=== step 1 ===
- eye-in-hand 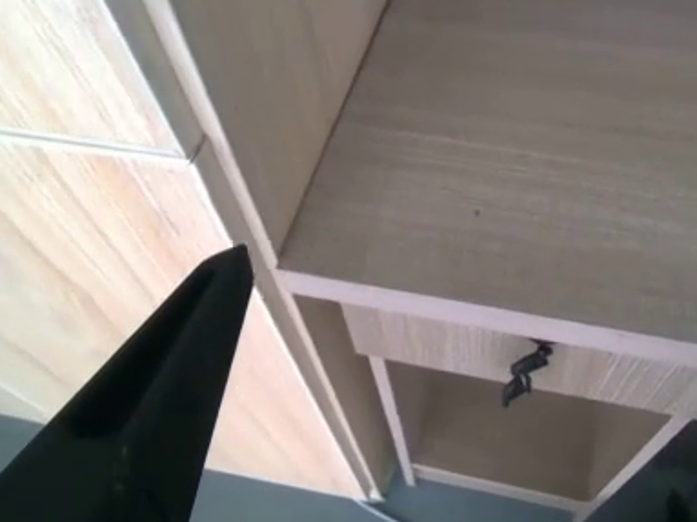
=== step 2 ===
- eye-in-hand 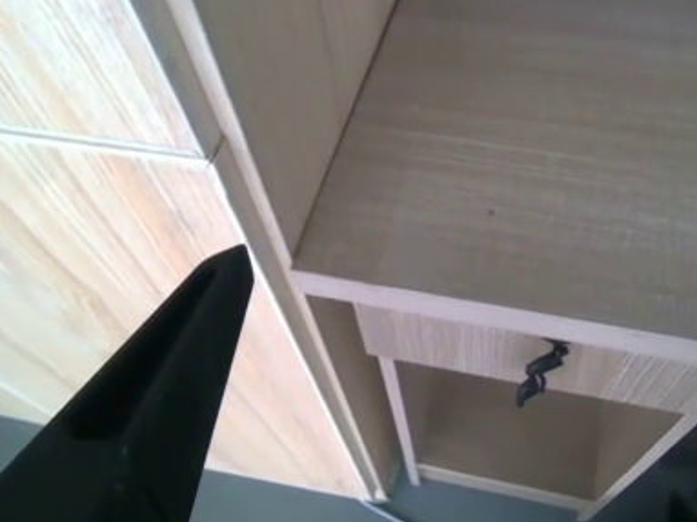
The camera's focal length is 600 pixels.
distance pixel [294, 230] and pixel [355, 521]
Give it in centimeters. roughly 74.1 cm
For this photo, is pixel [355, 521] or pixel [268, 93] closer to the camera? pixel [268, 93]
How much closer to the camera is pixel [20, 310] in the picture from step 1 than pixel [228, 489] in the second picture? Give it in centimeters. 49.5 cm
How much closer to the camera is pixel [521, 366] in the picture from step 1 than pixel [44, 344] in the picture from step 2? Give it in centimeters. 21.3 cm
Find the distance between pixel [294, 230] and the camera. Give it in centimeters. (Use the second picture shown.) roughly 38.3 cm
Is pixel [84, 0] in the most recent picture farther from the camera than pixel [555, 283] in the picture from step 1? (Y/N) N
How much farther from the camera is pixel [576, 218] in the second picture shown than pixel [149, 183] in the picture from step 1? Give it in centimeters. 6.0 cm
